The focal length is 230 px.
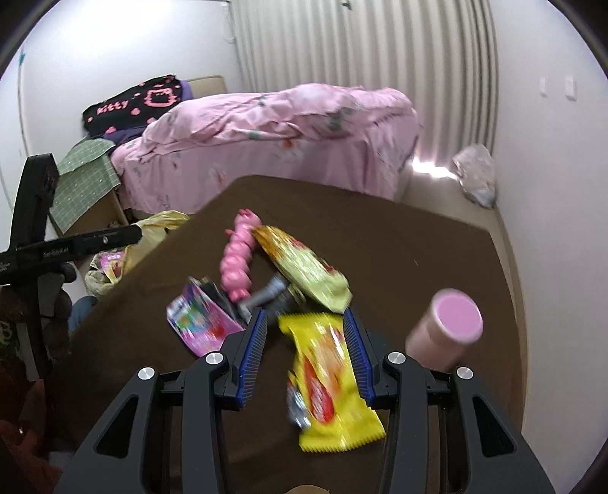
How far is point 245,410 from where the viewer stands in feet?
0.524

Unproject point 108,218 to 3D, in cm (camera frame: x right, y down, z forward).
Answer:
(-165.2, -31.3, 145.1)

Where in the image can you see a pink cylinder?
(445, 331)

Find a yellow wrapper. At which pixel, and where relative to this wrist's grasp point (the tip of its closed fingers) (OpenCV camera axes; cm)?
(327, 376), offset (1.7, 6.1, 4.2)

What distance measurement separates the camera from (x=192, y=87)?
1706 mm

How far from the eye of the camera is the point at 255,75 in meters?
2.108

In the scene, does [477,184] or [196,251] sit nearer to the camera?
[196,251]

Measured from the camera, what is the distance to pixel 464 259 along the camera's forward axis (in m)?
0.301

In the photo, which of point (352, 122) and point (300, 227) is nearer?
point (300, 227)

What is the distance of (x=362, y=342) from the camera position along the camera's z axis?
8.7 cm

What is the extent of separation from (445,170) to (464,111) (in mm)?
608

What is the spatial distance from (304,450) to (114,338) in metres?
0.238

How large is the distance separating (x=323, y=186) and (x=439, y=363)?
1.270 ft

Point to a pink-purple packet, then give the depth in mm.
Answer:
[198, 323], 216 mm

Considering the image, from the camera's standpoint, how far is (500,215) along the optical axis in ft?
3.732

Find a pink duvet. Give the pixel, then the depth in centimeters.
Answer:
(274, 129), 53.5 centimeters

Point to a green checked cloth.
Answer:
[84, 179]

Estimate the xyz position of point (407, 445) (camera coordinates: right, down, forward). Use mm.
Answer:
(25, 47, 39)

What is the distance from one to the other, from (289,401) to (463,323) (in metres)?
0.148

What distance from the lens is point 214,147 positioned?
65.9cm

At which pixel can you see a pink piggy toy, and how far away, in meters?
(238,262), 0.264 meters

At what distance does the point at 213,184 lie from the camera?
768 millimetres

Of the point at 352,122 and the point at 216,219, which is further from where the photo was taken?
the point at 352,122
